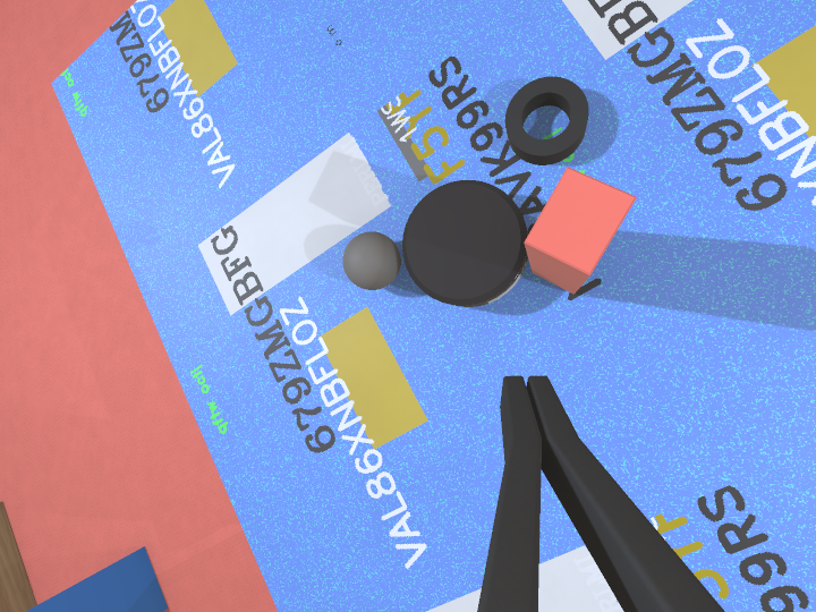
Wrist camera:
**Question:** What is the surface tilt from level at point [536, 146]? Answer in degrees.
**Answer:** approx. 0 deg

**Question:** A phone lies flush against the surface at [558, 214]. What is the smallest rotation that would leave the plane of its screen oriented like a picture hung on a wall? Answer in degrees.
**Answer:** approx. 90 deg

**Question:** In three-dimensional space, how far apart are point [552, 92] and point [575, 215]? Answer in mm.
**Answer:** approx. 151 mm

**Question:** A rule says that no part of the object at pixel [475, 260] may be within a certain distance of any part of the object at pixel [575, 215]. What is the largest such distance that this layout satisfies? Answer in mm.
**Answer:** approx. 6 mm

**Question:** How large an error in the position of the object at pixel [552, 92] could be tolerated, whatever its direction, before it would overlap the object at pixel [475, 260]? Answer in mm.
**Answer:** approx. 31 mm

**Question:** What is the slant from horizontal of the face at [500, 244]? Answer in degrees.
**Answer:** approx. 0 deg

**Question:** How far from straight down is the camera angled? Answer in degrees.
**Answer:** approx. 17 deg

